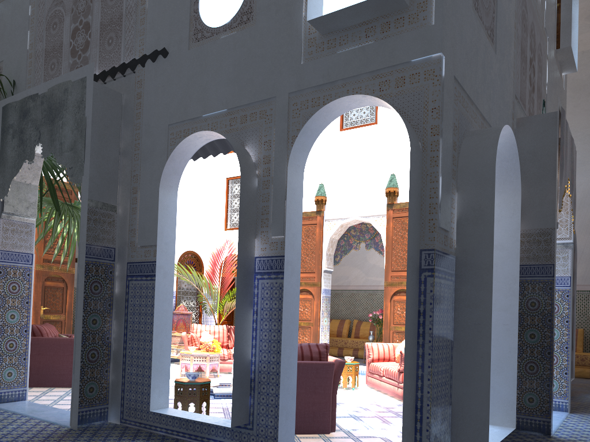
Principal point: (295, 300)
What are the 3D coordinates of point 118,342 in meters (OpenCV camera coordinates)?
(-1.22, 0.29, 3.50)

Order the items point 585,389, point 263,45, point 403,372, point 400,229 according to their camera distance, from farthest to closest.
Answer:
point 400,229
point 585,389
point 403,372
point 263,45

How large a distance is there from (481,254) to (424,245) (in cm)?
35

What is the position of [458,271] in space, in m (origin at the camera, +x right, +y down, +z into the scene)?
(0.81, -0.14, 2.50)

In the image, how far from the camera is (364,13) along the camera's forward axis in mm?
2442

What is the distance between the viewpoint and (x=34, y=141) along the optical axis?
12.0 ft

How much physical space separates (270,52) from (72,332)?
26.1ft

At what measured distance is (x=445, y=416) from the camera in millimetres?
2418

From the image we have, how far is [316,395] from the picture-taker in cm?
363

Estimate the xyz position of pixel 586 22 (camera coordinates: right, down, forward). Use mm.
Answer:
(4241, -4052, 7334)

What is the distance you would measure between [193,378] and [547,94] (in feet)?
14.0

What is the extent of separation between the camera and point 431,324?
225cm

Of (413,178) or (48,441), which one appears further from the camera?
(48,441)

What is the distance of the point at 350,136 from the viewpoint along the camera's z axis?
7.80 m

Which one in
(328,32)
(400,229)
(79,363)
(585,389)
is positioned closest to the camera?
(328,32)

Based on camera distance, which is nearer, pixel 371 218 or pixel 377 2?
pixel 377 2

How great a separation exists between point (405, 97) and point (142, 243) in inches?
75.8

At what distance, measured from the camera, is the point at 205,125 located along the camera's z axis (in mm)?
3097

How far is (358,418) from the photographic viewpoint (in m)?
4.32

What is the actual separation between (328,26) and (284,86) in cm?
37

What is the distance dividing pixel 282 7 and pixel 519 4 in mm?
2048

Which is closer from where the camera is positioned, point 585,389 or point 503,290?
point 503,290

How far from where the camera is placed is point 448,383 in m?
2.45
